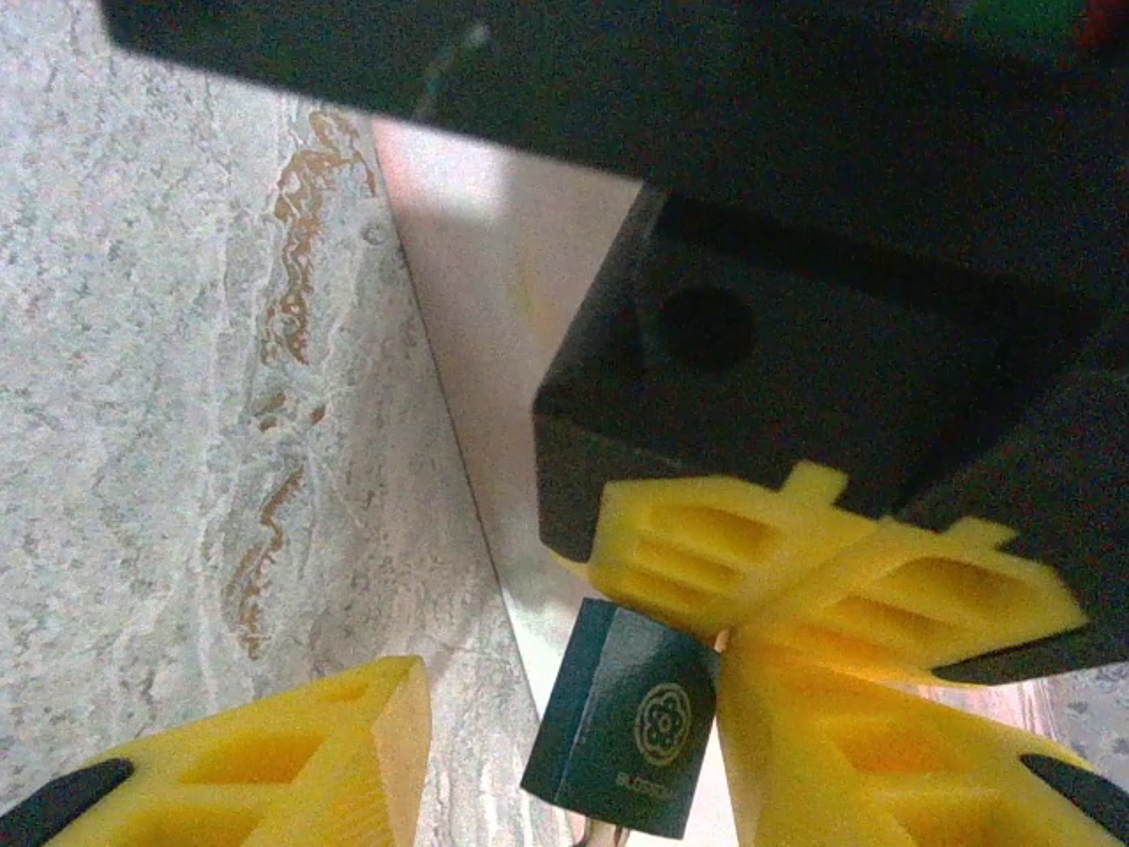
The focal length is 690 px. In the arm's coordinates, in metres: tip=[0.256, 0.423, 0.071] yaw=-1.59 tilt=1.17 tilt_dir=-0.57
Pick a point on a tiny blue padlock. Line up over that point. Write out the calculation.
Tiny blue padlock: at (627, 715)
Where the gripper would land: (574, 685)
Offset right in the image ≈ -0.001 m
Offset up in the image ≈ -0.004 m
Image right, in the arm's axes = (cos(yaw), sin(yaw)) = (cos(-1.59), sin(-1.59)) = (-0.019, -1.000)
Image up, in the arm's axes = (-sin(yaw), cos(yaw)) = (1.000, -0.019)
Move = offset right × image right + offset up × image up = -0.001 × (-0.019, -1.000) + (-0.004) × (1.000, -0.019) = (-0.004, 0.001) m
New position = tip + move = (0.256, 0.423) + (-0.004, 0.001) = (0.252, 0.424) m
Length of the move = √((-0.004)² + 0.001²) = 0.004 m
Lined up before the move (within 0.02 m)? 0.004 < 0.02, so yes
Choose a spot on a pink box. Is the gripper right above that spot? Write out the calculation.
Pink box: at (498, 353)
Where the gripper would land: (574, 685)
Offset right in the image ≈ 0.030 m, ignoring height (the point only appears left of the landing spot because of the viewpoint)
Offset up in the image ≈ 0.088 m
Image right, in the arm's axes = (cos(yaw), sin(yaw)) = (cos(-1.59), sin(-1.59)) = (-0.019, -1.000)
Image up, in the arm's axes = (-sin(yaw), cos(yaw)) = (1.000, -0.019)
Move = offset right × image right + offset up × image up = 0.030 × (-0.019, -1.000) + 0.088 × (1.000, -0.019) = (0.087, -0.032) m
New position = tip + move = (0.256, 0.423) + (0.087, -0.032) = (0.343, 0.391) m
Length of the move = √(0.087² + (-0.032)²) = 0.093 m
Lined up (within 0.02 m)? 0.093 ≥ 0.02, so no
